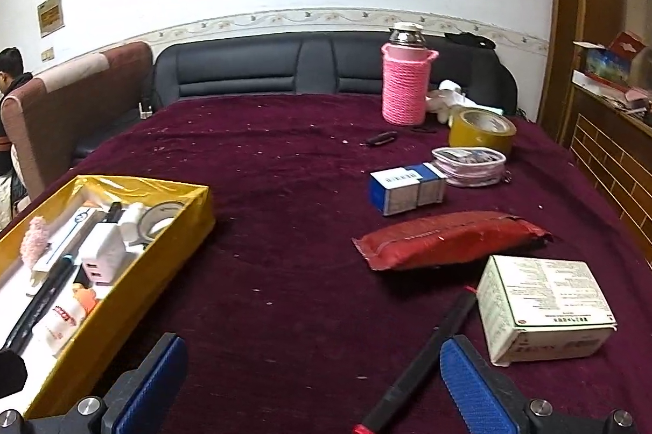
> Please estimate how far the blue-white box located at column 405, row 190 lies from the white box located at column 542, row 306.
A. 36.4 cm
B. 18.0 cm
B
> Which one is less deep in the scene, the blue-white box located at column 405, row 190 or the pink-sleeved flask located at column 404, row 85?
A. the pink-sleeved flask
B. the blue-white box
B
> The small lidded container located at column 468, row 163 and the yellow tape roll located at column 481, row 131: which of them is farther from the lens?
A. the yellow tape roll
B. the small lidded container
A
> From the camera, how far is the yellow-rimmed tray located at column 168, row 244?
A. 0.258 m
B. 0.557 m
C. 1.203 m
A
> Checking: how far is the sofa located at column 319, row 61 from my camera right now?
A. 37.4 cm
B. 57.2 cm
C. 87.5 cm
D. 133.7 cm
D
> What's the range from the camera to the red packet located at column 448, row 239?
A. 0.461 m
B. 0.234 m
B
